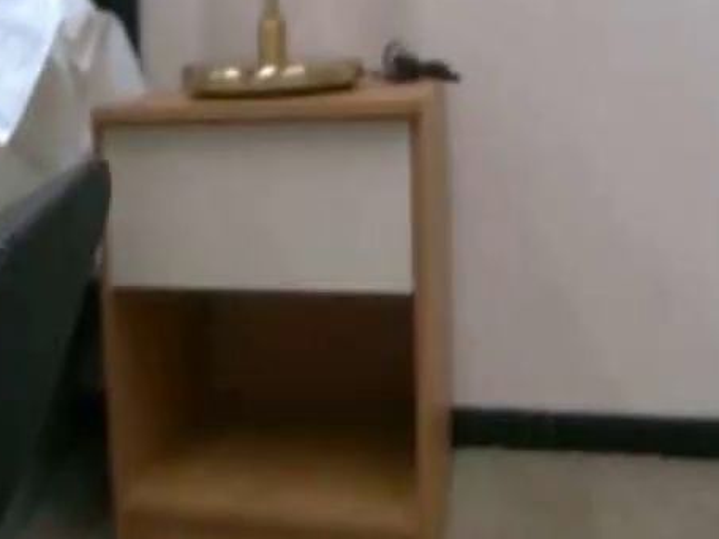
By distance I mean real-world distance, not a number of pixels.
From point column 697, row 222 to point column 640, row 192 it is 3in.
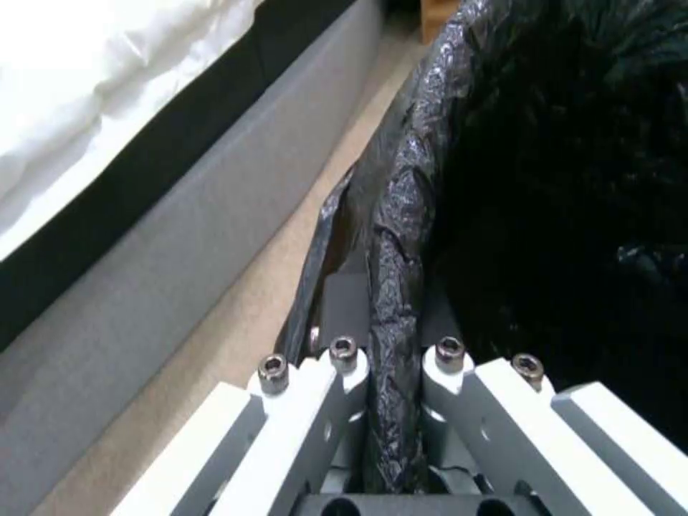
From point column 160, row 159 to point column 301, row 245 it is 11in.
